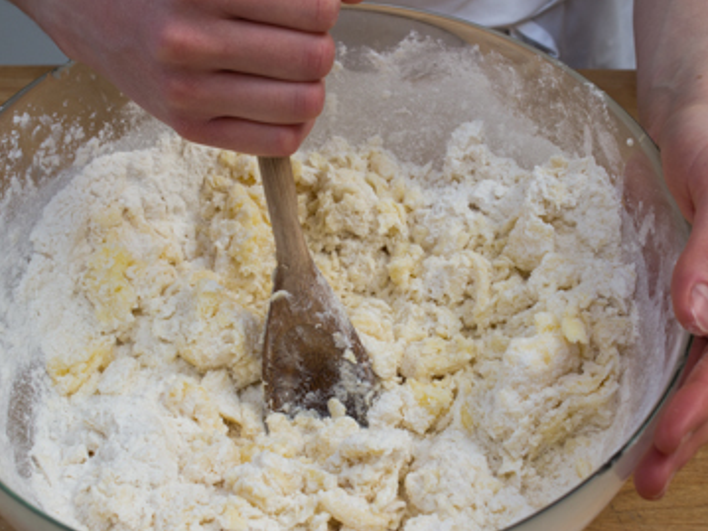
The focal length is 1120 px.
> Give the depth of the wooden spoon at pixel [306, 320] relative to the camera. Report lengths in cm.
53.5 cm.
